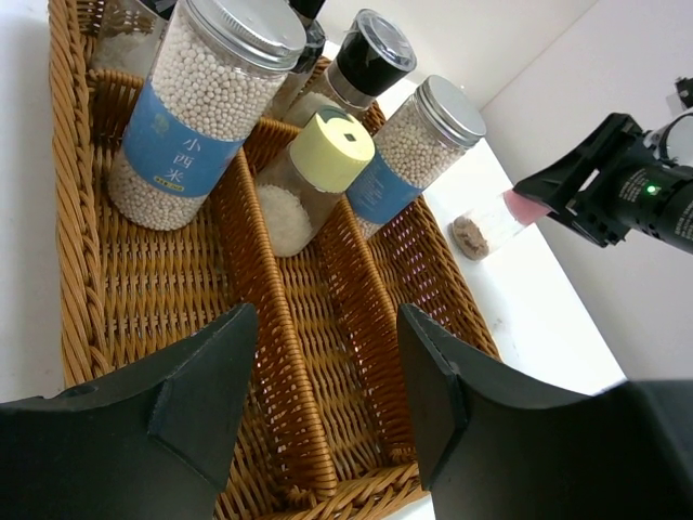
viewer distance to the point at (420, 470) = 0.112 m.
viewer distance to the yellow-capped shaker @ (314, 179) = 0.270 m.
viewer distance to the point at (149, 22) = 0.259 m.
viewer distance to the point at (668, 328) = 0.645 m.
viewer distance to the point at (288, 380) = 0.227 m.
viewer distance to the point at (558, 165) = 0.419 m.
